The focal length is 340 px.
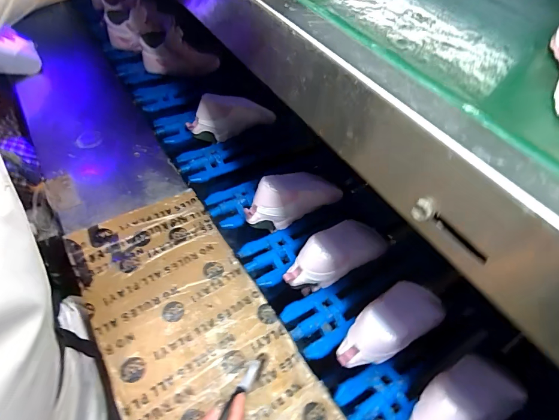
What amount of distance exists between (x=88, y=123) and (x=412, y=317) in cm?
78.8

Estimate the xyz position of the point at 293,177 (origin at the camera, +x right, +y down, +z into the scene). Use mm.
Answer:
(27, -62, 668)

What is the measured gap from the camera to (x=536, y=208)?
8.27 inches

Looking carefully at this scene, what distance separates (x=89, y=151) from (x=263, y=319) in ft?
1.70

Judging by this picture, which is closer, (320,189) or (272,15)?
(272,15)

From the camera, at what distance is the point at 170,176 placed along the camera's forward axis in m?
0.69

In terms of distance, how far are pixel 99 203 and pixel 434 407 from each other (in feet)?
2.01

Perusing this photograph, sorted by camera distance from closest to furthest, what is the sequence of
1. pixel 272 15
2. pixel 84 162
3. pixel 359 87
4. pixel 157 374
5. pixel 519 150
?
1. pixel 519 150
2. pixel 359 87
3. pixel 272 15
4. pixel 157 374
5. pixel 84 162

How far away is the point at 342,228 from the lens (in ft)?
1.99

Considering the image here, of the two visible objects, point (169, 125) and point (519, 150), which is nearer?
point (519, 150)

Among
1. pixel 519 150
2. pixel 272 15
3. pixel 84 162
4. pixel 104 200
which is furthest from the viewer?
pixel 84 162

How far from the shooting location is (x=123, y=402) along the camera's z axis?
0.43 meters

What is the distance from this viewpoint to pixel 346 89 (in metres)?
0.29

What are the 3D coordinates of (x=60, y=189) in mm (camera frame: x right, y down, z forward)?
(-416, -39, 613)

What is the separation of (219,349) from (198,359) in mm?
32

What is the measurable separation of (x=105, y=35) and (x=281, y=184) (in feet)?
2.61

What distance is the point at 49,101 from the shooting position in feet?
2.58

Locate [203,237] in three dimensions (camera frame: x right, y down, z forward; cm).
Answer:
(-13.6, 4.8, 59.8)

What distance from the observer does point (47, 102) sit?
2.566 feet

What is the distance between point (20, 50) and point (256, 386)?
0.93 m

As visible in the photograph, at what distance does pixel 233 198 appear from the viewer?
0.70 metres

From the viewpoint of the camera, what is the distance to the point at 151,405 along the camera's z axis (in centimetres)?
43.2

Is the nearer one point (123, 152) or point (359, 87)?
point (359, 87)
